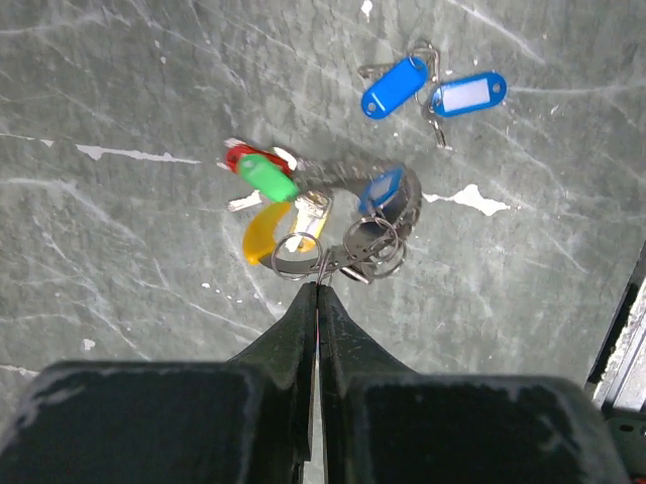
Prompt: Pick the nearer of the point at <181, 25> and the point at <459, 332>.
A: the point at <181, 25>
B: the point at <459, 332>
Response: A: the point at <181, 25>

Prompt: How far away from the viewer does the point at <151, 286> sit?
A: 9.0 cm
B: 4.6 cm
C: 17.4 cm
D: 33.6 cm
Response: D: 33.6 cm

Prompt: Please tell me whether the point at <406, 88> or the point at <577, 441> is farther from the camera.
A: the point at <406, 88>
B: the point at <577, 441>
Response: A: the point at <406, 88>

